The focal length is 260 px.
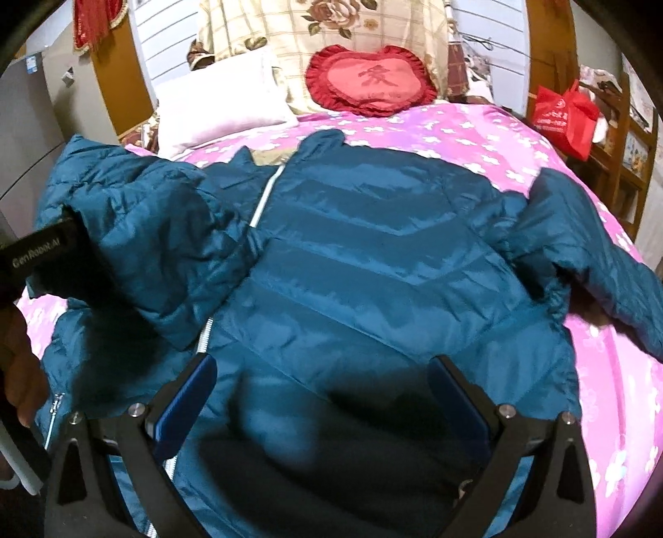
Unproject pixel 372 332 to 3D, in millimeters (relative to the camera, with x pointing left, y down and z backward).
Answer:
(-32, 30, -150)

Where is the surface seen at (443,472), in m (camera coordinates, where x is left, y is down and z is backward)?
(-0.062, 0.097, -0.091)

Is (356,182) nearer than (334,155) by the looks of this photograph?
Yes

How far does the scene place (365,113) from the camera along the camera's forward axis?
0.671 meters

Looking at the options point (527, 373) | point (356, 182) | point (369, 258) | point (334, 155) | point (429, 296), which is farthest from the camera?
point (334, 155)

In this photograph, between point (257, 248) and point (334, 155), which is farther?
point (334, 155)

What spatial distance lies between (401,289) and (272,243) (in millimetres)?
125

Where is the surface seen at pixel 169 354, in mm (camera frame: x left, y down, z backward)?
(111, 53, -159)

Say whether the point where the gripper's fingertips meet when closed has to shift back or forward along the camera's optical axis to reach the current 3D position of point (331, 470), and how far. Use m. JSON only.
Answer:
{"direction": "back", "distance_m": 0.030}

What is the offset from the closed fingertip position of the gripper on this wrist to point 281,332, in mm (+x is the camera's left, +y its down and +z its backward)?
(25, -5, -26)

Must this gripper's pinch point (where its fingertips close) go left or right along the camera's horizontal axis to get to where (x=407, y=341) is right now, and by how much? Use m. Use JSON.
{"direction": "right", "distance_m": 0.051}

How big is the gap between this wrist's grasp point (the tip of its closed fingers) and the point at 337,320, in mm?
34

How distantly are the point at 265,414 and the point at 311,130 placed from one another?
1.877 ft

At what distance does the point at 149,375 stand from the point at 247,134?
2.087 ft

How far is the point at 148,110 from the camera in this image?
0.810 meters

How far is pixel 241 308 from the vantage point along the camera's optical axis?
17.8 cm

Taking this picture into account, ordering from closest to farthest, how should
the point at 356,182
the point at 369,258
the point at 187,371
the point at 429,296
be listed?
1. the point at 187,371
2. the point at 429,296
3. the point at 369,258
4. the point at 356,182

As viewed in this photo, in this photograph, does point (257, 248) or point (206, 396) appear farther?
point (257, 248)

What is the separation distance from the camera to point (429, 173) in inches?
10.45

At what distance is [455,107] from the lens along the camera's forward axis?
1.921ft

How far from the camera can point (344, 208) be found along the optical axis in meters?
0.248

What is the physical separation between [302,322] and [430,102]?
89.9 centimetres

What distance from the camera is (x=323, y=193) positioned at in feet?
0.880

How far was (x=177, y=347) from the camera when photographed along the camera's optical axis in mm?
157

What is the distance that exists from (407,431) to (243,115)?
2.477 ft

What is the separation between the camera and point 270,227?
0.248 m

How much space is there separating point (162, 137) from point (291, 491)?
2.823 ft
